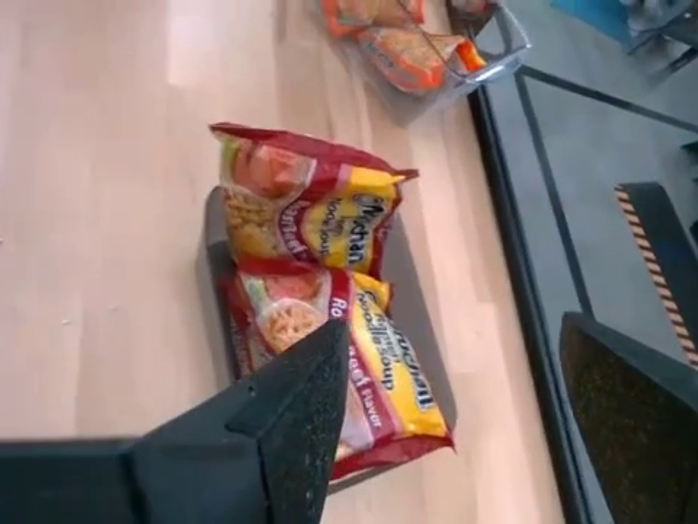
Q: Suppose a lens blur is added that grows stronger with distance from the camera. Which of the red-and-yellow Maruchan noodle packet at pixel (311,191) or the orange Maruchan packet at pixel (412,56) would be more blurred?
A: the orange Maruchan packet
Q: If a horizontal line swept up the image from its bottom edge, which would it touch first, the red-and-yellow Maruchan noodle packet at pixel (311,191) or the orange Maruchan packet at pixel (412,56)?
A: the red-and-yellow Maruchan noodle packet
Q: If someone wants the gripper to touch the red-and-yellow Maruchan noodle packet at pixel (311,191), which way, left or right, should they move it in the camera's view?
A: left
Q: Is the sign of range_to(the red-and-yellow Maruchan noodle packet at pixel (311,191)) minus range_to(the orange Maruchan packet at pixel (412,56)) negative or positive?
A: negative
